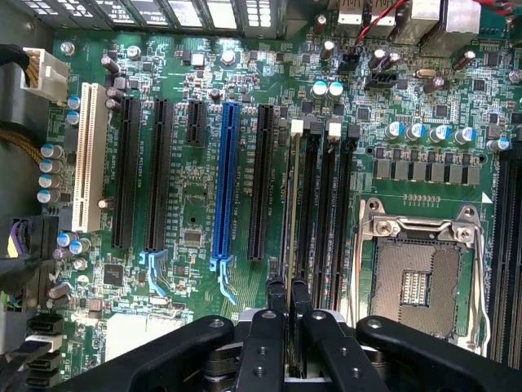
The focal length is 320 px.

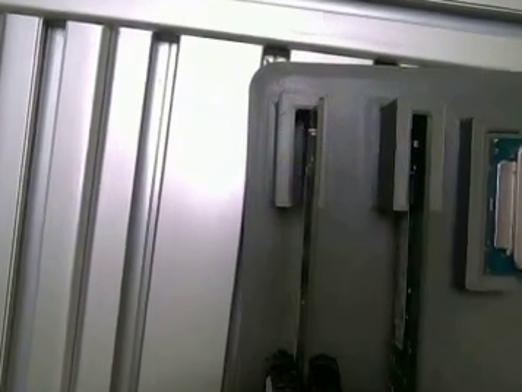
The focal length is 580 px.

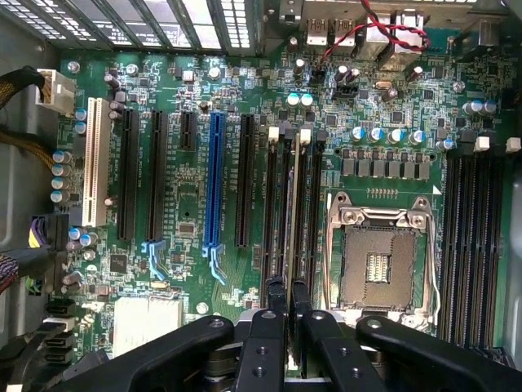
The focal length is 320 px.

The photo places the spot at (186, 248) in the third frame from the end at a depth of 19.4 centimetres.
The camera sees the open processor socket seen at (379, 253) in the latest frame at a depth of 22.1 centimetres.
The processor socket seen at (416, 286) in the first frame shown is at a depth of 18.7 centimetres.
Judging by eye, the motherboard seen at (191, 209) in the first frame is 19.4 centimetres from the camera.
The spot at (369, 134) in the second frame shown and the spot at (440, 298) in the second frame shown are 6.3 centimetres apart.
